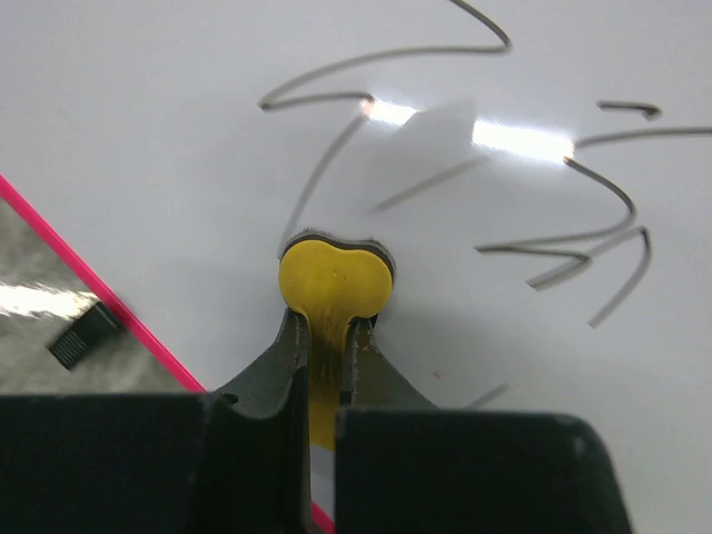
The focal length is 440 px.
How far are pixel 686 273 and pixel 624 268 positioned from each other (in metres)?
0.021

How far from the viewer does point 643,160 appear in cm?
12.6

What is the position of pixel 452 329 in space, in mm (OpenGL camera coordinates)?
(33, -20, -146)

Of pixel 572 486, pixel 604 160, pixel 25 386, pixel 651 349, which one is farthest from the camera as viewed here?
pixel 25 386

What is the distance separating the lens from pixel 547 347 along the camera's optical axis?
0.147 m

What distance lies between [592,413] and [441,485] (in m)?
0.155

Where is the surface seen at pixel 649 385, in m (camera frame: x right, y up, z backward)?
(0.104, -0.041, -0.152)

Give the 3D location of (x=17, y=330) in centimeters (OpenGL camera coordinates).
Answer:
(-13.5, -2.4, -17.2)

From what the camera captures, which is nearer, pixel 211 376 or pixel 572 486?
pixel 572 486

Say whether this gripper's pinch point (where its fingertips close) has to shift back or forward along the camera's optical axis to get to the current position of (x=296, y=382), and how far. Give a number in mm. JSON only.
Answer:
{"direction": "back", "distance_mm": 63}

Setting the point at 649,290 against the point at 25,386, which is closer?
the point at 649,290

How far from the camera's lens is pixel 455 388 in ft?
0.503

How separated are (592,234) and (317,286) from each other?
0.086 meters

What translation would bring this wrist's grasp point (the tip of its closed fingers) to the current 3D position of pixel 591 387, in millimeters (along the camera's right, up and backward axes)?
(89, -24, -3)

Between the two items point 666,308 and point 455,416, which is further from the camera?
point 666,308

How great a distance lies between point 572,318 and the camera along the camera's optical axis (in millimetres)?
143

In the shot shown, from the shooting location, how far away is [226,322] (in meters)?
0.149

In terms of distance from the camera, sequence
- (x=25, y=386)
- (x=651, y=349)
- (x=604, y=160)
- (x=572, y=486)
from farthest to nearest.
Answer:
(x=25, y=386) > (x=651, y=349) > (x=604, y=160) > (x=572, y=486)

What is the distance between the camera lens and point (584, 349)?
0.482ft

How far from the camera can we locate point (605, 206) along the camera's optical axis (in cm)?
13.1

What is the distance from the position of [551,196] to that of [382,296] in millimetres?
60

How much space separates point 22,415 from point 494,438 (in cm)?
3.5

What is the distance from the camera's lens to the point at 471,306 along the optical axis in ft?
0.468

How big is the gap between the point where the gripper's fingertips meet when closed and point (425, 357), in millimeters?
33

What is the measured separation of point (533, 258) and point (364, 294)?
55mm

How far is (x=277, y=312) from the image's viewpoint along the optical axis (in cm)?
14.8

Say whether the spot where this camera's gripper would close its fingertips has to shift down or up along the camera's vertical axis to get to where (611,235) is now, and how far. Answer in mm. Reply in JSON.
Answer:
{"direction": "up", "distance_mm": 28}
